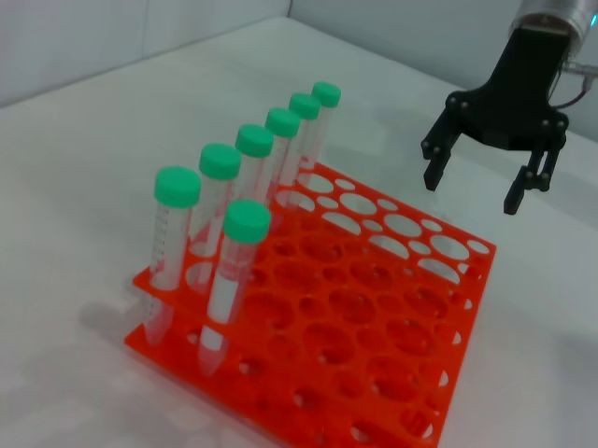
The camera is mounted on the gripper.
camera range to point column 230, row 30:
0.781 m
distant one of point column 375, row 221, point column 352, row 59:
point column 352, row 59
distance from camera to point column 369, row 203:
0.497 m
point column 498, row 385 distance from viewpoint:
0.381 m
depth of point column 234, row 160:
0.288 m
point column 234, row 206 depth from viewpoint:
0.257 m
